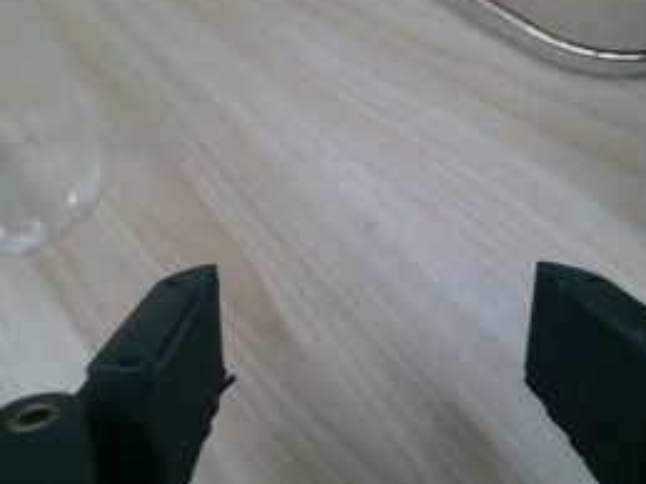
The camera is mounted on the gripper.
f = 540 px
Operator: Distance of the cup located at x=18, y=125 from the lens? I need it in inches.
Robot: 7.0
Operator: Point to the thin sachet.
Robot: not in frame
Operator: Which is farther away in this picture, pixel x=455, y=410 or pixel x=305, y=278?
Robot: pixel x=305, y=278
